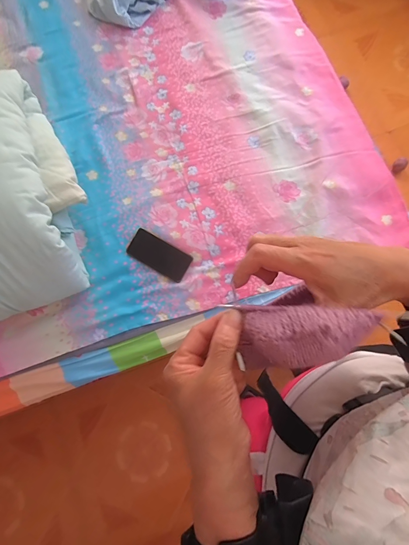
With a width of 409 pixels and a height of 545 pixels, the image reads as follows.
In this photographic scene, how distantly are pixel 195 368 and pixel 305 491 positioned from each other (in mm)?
126

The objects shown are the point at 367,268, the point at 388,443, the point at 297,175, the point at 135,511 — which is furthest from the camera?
the point at 135,511

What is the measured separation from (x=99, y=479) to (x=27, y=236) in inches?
40.76

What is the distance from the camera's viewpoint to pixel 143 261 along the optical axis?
771 mm

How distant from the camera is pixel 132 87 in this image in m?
0.893

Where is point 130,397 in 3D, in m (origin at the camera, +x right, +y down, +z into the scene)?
(-0.311, 0.526, 1.257)

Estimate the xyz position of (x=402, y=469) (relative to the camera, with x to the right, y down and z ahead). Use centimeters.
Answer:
(12.5, 12.4, 18.9)

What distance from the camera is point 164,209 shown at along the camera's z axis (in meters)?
0.793

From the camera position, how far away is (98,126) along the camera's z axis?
86.2cm

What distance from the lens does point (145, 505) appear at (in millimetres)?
1131

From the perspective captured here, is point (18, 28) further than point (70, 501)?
No

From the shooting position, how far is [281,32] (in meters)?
0.905

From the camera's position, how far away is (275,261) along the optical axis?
0.242 metres

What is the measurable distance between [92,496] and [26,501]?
260 mm

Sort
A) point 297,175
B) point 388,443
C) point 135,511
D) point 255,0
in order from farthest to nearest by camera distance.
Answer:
point 135,511, point 255,0, point 297,175, point 388,443

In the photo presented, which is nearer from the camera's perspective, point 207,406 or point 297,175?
point 207,406

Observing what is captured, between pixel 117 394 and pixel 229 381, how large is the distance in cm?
115.8

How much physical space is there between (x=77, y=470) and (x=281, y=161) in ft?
4.332

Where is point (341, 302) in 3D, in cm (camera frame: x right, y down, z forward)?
(11.0, 2.4, 23.9)

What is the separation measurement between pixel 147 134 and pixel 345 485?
0.882m

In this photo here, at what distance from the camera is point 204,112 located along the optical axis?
858mm

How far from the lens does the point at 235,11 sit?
928 mm
